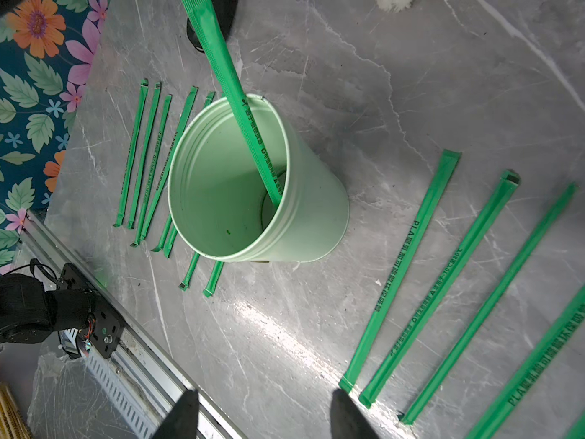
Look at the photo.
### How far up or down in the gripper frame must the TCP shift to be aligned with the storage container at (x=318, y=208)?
up by 0.5 in

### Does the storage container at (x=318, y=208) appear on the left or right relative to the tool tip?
right

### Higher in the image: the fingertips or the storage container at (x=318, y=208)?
the storage container at (x=318, y=208)

